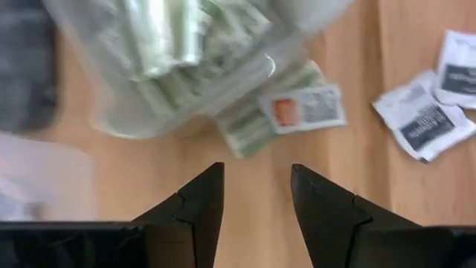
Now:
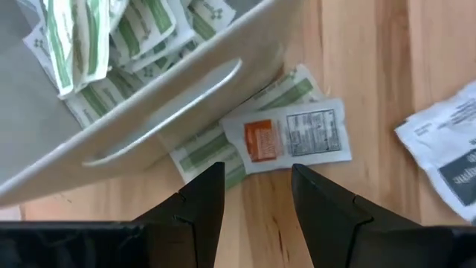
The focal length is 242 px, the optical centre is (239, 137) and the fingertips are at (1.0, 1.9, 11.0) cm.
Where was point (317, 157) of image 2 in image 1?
[323, 123]
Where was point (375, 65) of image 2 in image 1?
[359, 61]
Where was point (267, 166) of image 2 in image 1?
[290, 129]
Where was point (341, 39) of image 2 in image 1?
[338, 43]
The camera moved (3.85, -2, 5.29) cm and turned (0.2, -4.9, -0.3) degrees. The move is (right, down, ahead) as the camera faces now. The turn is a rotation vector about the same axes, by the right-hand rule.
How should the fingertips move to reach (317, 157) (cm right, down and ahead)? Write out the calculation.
In image 1: (323, 123)
Lens distortion: small
With the camera's turn undone = (323, 123) rotated by (-0.2, 4.9, 0.3) degrees = (347, 124)
Parallax in y = 124 - 157 = -33 px
Pixels from centre = 124 - 137 = -13 px
Depth = (focal length * move down - pixels from centre * move ahead) / parallax = (242 * (-2) - (-13) * 5.29) / (-33) = (-484 - (-68.77)) / (-33) = -415.23 / (-33) = 12.6 cm
Right of the camera = (x - centre x) * depth / focal length = (317 - 239) * 12.6 / 242 = 4.1 cm
Down from the camera = (y - centre y) * depth / focal length = (157 - 137) * 12.6 / 242 = 1.0 cm
Offset = (right, down, depth) - fingertips = (4.1, 1.0, 12.6) - (1.0, 1.9, 11.0) = (3.1, -0.9, 1.6) cm
Would closing now pinch that exact spot? no
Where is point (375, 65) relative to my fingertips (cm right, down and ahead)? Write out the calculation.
In image 1: (359, 61)
Lens distortion: small, but the point shifts too little to triangulate reliably
Depth by eye: about 12.3 cm
Right of the camera = (x - centre x) * depth / focal length = (375 - 239) * 12.3 / 242 = 6.9 cm
Down from the camera = (y - centre y) * depth / focal length = (65 - 137) * 12.3 / 242 = -3.7 cm
Offset = (right, down, depth) - fingertips = (6.9, -3.7, 12.3) - (1.0, 1.9, 11.0) = (5.9, -5.6, 1.3) cm
Would closing now pinch that exact spot? no
